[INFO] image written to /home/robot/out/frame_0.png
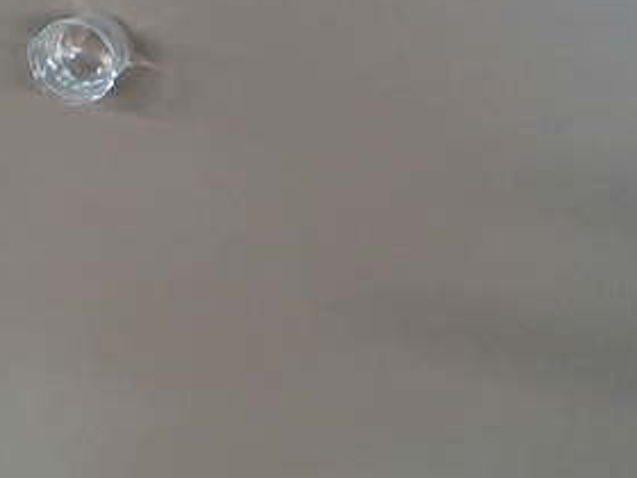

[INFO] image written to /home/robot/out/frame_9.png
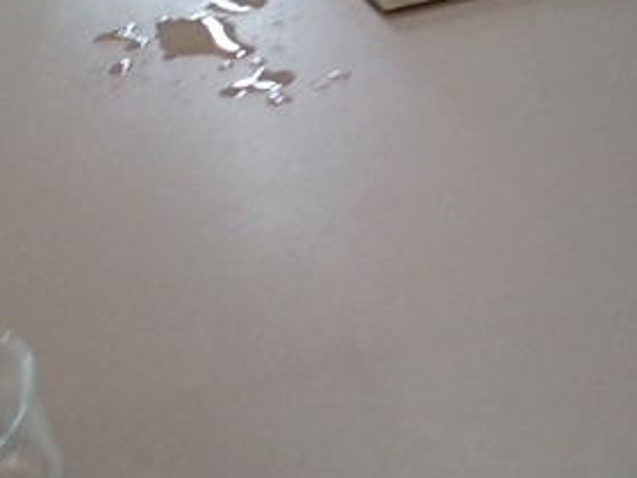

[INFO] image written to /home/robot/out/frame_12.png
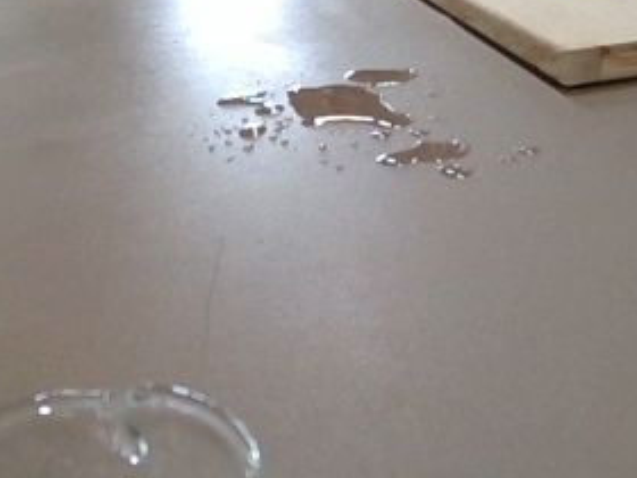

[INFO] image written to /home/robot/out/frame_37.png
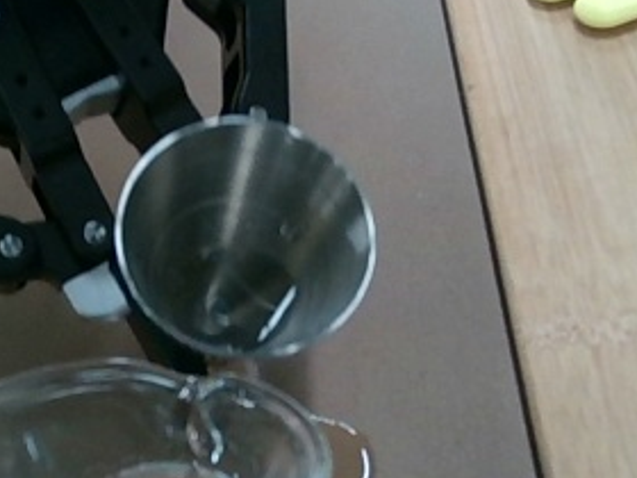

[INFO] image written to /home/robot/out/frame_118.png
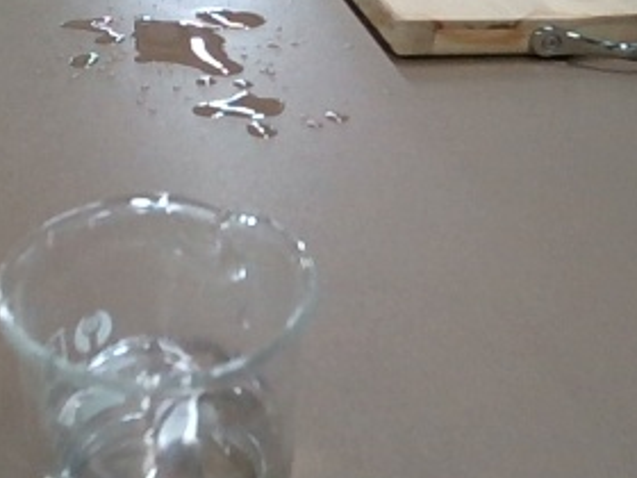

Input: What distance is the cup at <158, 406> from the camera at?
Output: Around 19.2 cm.
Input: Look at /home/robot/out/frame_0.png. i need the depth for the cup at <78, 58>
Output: Around 52.9 cm.
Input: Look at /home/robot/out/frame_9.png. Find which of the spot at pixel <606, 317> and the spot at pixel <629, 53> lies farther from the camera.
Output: The spot at pixel <629, 53>.
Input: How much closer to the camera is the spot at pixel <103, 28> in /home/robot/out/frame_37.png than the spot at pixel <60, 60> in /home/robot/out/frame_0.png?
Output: 32.2 cm.
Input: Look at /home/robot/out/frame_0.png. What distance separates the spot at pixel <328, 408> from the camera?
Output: Around 62.6 cm.
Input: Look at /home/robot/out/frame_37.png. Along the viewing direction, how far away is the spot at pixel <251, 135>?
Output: Around 17.6 cm.
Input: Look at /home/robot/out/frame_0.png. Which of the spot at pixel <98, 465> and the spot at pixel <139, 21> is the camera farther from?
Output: The spot at pixel <98, 465>.
